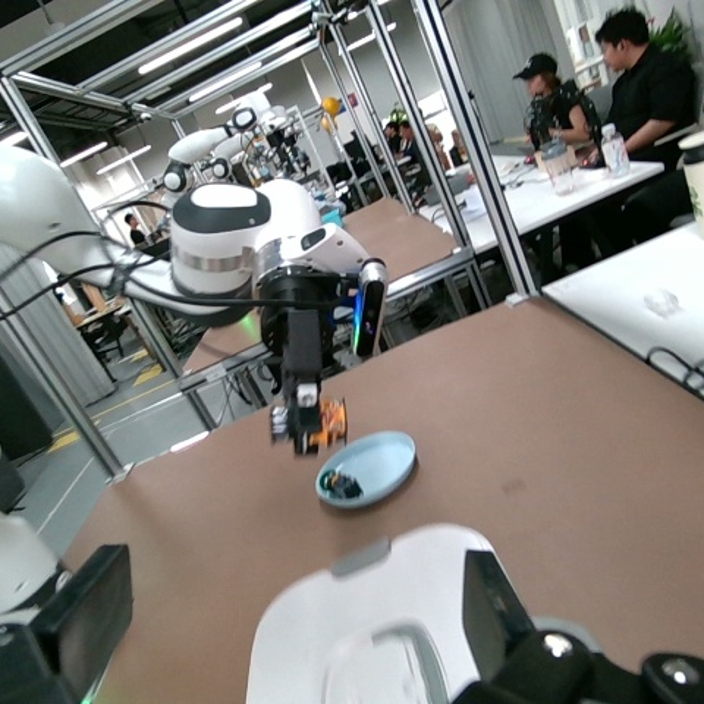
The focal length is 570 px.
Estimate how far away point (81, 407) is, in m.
1.49
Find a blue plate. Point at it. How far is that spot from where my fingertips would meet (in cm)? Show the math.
Where the fingertips would meet: at (302, 561), depth: about 16.4 cm
Blue plate: at (373, 465), depth: about 99.9 cm
Forward = object depth - fingertip depth = 99.9 - 16.4 = 83.5 cm
Right of the fingertips: about 7.0 cm
Down from the fingertips: about 13.6 cm
Total distance = sqrt(forward^2 + right^2 + down^2) = sqrt(83.5^2 + 7.0^2 + 13.6^2) = 84.9 cm
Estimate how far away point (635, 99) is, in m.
3.04
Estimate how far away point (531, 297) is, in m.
1.40
